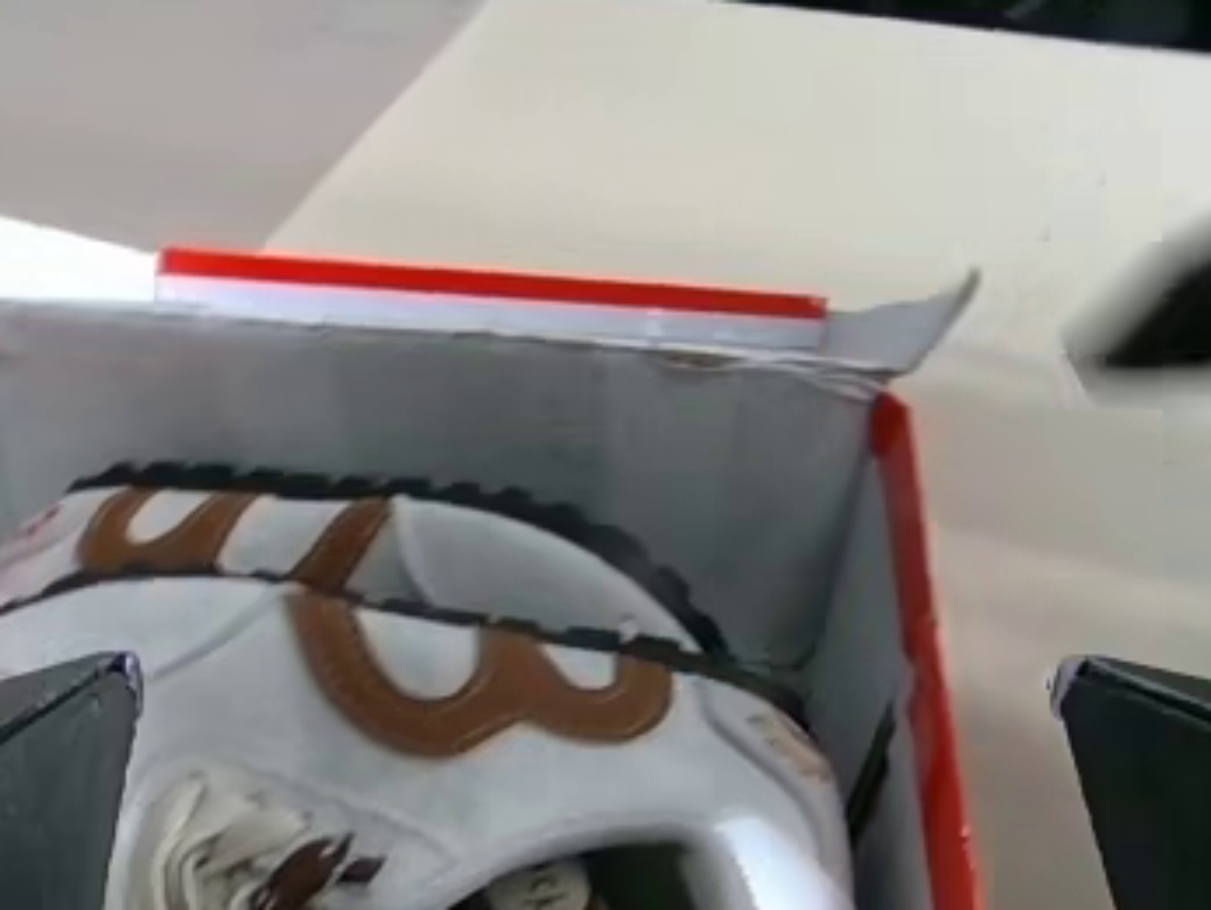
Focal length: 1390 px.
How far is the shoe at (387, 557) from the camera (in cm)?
27.1
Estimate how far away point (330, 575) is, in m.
0.249
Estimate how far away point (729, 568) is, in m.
0.293
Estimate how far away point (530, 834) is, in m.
0.195
